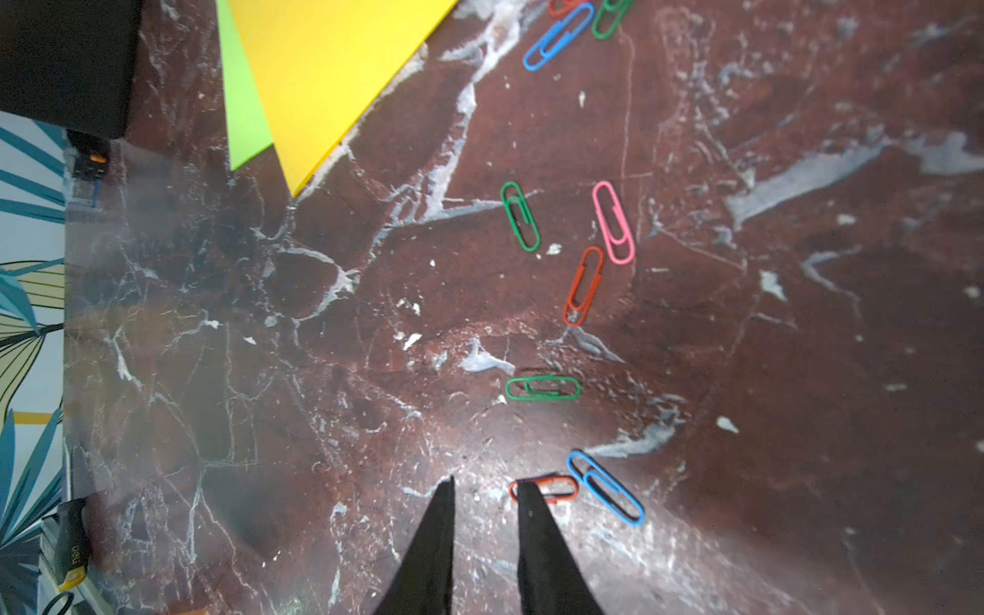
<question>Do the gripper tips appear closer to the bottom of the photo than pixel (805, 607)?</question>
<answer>no</answer>
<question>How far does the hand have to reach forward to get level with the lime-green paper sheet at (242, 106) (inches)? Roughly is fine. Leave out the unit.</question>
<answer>8</answer>
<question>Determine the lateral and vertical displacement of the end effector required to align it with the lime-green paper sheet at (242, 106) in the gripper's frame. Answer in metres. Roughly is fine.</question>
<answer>0.17 to the left, then 0.09 up</answer>
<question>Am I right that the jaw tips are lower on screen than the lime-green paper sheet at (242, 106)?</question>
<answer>yes</answer>
